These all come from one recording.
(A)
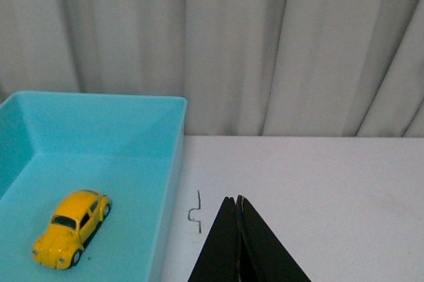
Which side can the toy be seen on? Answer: left
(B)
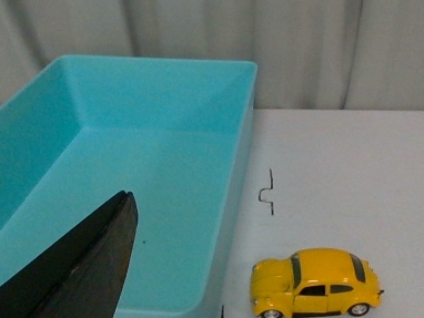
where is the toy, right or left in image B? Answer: right
